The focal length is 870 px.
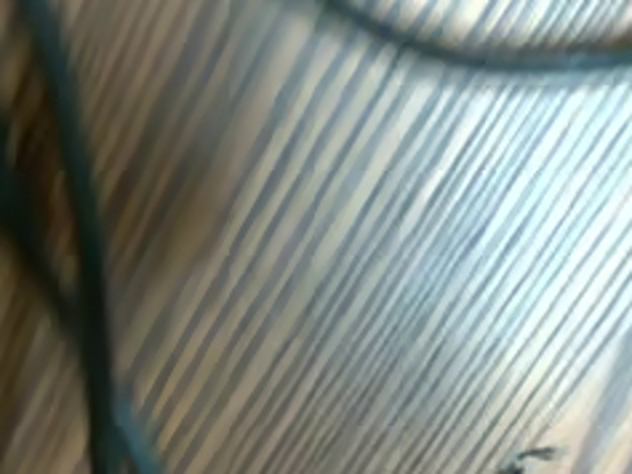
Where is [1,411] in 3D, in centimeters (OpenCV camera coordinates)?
(-5.0, 2.7, 13.2)

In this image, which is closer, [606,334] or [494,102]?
[494,102]

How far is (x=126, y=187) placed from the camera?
0.124 meters

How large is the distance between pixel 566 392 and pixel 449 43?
2.63 inches

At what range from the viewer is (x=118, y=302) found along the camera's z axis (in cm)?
13.0

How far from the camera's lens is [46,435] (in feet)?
0.446

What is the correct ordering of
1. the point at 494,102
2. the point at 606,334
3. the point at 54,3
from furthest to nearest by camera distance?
1. the point at 606,334
2. the point at 494,102
3. the point at 54,3

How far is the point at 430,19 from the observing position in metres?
0.125

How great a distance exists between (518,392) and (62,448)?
7.8 centimetres

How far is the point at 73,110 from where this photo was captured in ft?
0.387

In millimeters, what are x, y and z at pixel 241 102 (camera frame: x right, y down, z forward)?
(-11, -19, 123)

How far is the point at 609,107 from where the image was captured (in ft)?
0.450

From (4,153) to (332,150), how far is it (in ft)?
0.155

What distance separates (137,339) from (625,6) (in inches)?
3.48

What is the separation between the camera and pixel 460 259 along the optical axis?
14.1 cm

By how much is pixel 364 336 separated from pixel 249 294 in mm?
21

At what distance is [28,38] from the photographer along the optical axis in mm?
113

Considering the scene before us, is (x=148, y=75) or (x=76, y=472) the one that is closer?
(x=148, y=75)

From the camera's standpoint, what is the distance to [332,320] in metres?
0.140

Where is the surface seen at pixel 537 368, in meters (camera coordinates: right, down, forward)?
(0.037, 0.023, 0.153)

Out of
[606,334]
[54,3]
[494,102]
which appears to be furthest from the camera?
[606,334]

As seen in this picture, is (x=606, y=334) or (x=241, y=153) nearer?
(x=241, y=153)

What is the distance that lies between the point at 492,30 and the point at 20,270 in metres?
0.077
